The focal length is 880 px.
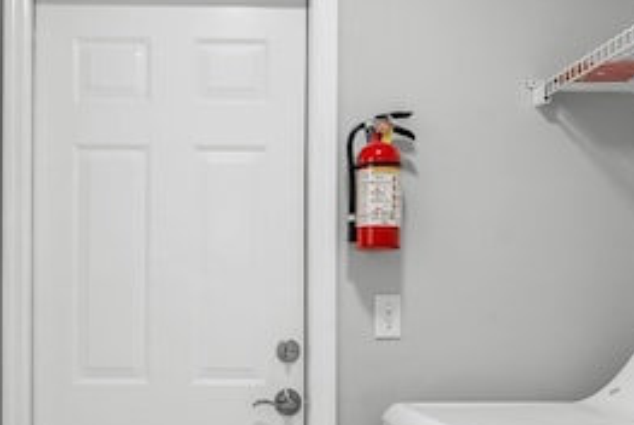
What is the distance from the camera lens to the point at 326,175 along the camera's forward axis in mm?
2327

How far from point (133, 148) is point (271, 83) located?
406 millimetres

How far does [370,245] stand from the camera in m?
2.24

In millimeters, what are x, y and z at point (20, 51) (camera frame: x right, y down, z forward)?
(-758, -411, 2234)

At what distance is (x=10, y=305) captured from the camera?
7.08 ft

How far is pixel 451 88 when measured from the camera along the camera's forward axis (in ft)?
8.00

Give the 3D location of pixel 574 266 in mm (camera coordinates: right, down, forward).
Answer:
(657, 151, 2448)

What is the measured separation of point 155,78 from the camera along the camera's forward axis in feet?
7.79

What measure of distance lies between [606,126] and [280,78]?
850mm

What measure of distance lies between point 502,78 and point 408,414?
0.94 m

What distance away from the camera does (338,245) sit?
7.64 ft

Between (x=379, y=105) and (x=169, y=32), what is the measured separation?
59cm

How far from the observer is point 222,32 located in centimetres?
242

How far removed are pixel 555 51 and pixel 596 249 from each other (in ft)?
1.72

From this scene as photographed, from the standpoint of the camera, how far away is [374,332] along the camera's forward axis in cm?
233

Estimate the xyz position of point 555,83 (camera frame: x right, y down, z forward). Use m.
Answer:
(0.57, -0.30, 2.35)

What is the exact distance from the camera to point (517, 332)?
7.88 feet

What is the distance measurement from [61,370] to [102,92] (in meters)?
0.75
